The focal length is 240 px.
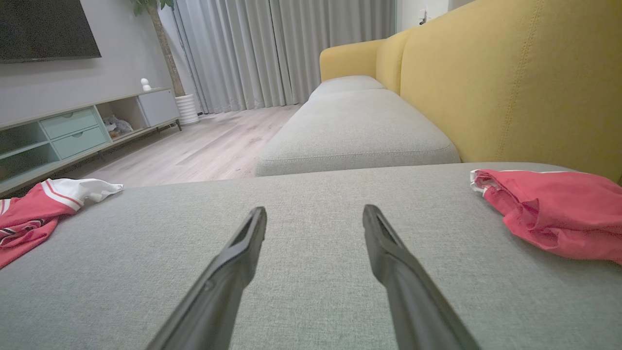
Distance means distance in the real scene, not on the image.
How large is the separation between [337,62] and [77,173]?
2696 millimetres

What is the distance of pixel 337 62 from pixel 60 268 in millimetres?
2926

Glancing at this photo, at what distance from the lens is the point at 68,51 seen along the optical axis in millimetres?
1925

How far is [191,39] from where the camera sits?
337.6 centimetres

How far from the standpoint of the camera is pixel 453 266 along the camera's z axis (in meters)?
0.211

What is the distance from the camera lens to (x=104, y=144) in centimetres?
196.1

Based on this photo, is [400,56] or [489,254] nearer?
[489,254]

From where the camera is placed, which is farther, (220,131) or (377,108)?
(220,131)

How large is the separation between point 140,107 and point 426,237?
2.914 metres

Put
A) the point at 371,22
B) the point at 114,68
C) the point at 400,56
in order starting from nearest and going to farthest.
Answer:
the point at 400,56, the point at 114,68, the point at 371,22

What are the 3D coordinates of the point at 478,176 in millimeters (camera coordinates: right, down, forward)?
(207, -22, 293)

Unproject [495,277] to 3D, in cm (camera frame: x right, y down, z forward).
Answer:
(15.5, 7.0, 19.8)

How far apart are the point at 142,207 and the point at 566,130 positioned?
797 mm

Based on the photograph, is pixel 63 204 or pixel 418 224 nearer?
pixel 418 224

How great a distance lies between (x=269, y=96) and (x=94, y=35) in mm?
2043

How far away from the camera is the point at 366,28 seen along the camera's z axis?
121.07 inches

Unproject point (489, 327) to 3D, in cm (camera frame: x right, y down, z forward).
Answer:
(12.7, 9.4, 16.6)

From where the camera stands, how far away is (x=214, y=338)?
61 millimetres

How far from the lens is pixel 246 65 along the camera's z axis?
3456 millimetres

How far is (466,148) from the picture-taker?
608 mm

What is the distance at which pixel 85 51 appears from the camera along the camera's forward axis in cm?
206.3

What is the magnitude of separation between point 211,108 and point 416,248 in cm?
418.7

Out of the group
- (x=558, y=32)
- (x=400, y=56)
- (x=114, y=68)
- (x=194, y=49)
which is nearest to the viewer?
(x=558, y=32)
